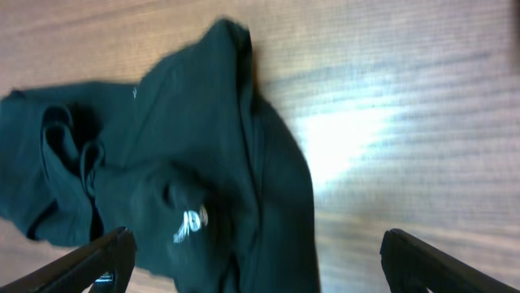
(1) For the black garment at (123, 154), what's the left/right correction for the gripper (m)? Number only. Use signs: + is right.
Solution: -0.126
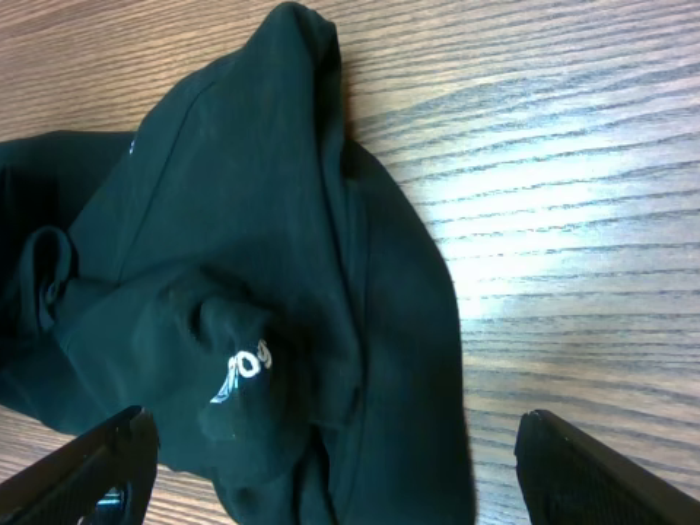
(2) For the garment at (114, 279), what's the left/right correction for the gripper (m)? Number only. Positive means right.
Solution: -0.118
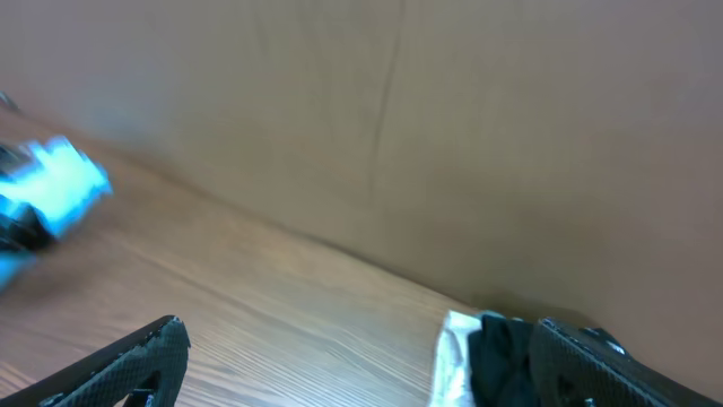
(3) For the black garment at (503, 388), what's the left/right correction for the gripper (m)? Number only. Positive means right.
Solution: 0.163
